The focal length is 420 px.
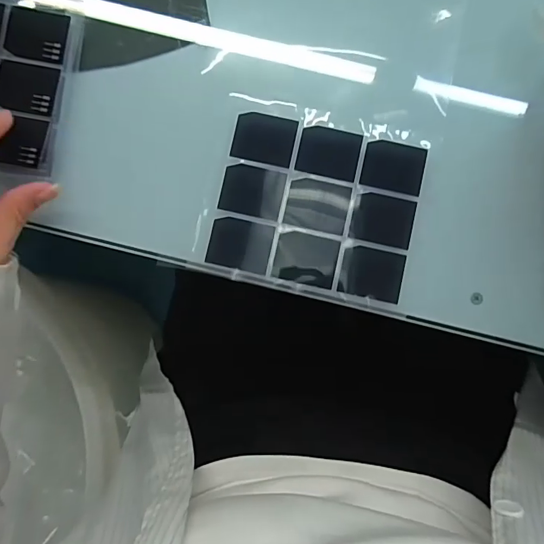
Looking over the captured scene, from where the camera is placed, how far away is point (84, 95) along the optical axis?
276 mm

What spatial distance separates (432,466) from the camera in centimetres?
41.4

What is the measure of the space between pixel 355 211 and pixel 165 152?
132mm

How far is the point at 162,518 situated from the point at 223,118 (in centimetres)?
24.9

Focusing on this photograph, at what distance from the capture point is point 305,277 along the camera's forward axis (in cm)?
27.3

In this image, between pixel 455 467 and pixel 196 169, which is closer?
pixel 196 169

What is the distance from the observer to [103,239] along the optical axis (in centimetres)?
27.5

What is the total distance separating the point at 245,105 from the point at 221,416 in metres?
0.332

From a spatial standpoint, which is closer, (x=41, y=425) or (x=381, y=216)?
(x=381, y=216)

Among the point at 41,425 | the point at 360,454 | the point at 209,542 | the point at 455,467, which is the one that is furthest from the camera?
the point at 41,425

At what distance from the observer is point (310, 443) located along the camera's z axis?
18.29 inches

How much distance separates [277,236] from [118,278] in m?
0.685

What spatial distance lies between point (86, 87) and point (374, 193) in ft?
0.663

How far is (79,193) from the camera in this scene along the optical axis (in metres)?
0.275

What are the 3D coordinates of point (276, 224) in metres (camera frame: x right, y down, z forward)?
(0.003, -0.032, 0.273)

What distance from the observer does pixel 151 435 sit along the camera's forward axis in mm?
385

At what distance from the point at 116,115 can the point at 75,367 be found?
30.0 centimetres

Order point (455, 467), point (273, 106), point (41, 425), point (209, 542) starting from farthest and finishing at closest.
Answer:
point (41, 425) > point (455, 467) > point (273, 106) > point (209, 542)

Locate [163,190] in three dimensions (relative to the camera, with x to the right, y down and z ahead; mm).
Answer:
(-72, -55, 279)

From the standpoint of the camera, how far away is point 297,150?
0.274 metres

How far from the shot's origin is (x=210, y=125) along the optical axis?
276mm

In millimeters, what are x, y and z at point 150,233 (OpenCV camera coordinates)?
(-80, -26, 277)

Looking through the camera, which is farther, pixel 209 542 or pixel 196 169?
pixel 196 169
